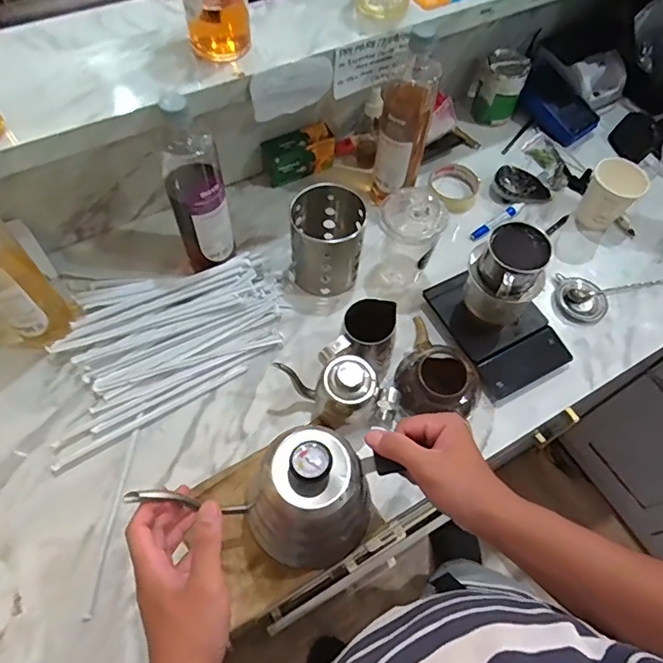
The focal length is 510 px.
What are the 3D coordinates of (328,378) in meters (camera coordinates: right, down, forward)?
(-0.003, 0.054, 0.583)

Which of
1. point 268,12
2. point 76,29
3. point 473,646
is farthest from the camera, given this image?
point 76,29

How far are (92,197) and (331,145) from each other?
14.49 inches

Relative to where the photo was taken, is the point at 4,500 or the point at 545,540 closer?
the point at 545,540

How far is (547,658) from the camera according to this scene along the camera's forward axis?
0.30 metres

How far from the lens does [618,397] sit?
3.928 feet

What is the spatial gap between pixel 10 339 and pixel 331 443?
0.51 meters

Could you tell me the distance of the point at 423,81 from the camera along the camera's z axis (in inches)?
26.47

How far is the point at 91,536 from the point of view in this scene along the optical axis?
57.2cm

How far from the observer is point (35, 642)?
522 millimetres

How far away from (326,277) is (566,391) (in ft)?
1.17

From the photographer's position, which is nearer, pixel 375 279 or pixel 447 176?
pixel 375 279

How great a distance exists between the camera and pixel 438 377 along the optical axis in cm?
69.0

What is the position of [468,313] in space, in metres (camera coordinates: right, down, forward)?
(0.183, -0.024, 0.683)

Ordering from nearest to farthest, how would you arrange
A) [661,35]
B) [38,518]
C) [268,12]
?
[38,518] < [268,12] < [661,35]

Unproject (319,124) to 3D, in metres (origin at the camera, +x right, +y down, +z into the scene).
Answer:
(-0.020, -0.335, 0.828)

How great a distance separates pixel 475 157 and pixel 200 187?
50.2 cm

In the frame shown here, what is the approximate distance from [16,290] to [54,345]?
111mm

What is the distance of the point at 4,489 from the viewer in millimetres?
599

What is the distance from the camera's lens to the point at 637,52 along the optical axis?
2.929ft

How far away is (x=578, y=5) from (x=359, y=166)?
461mm

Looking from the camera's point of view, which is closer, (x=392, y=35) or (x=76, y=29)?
(x=392, y=35)

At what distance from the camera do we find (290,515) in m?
0.45
